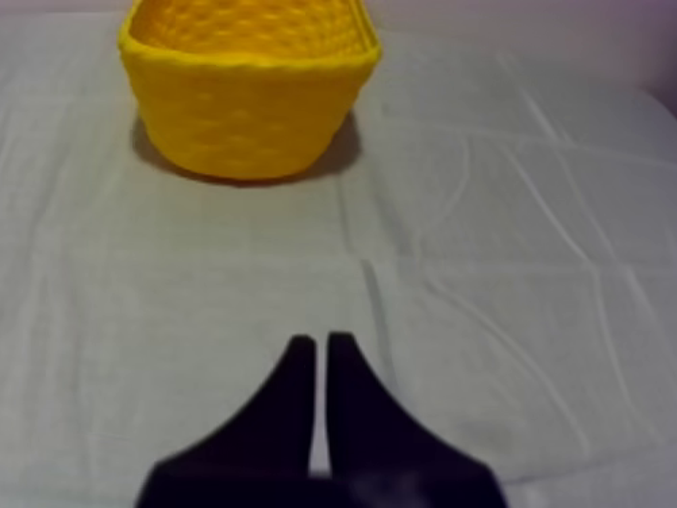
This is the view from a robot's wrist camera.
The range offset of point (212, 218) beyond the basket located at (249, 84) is 47 millimetres.
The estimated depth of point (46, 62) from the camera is 448 millimetres.
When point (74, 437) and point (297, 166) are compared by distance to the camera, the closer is point (74, 437).
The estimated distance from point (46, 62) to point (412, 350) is 445 millimetres.
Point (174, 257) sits 320 millimetres from the camera.
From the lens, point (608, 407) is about 301 millimetres away.
